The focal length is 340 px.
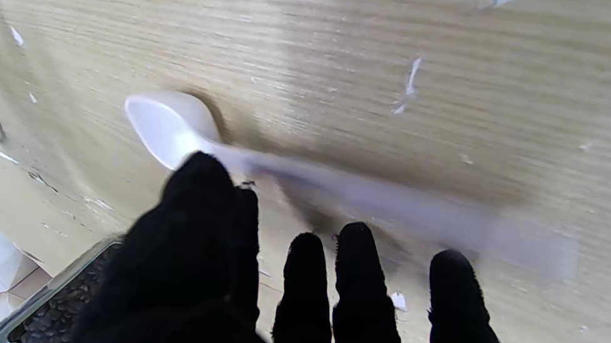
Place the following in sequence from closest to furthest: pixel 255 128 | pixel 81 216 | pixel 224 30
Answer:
1. pixel 224 30
2. pixel 255 128
3. pixel 81 216

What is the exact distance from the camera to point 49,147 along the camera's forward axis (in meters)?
0.303

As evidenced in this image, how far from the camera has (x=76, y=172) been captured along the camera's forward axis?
0.304 m

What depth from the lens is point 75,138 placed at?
0.859ft

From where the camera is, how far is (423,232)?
0.135 meters

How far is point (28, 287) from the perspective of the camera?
30.40 inches

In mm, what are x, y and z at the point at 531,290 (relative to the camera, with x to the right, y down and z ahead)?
(90, 47, 134)

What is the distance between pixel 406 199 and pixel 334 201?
0.099 feet

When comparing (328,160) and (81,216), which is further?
(81,216)

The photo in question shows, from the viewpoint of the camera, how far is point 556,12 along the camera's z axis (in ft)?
0.264

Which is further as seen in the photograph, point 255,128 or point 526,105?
point 255,128

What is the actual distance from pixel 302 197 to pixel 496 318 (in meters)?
0.104

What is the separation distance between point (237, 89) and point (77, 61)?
0.117 meters

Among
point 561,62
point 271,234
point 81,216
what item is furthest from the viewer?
point 81,216

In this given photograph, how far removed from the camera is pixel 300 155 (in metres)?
0.152

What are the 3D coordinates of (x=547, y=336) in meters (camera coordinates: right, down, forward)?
(0.104, 0.071, 0.144)

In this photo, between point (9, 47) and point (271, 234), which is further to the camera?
point (9, 47)

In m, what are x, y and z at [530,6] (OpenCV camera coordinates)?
(0.055, -0.040, 0.082)

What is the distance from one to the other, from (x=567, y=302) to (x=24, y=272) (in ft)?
3.378

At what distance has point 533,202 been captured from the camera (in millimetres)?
112

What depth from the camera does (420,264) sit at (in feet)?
0.485

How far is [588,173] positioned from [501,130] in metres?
0.027

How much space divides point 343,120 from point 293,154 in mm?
33
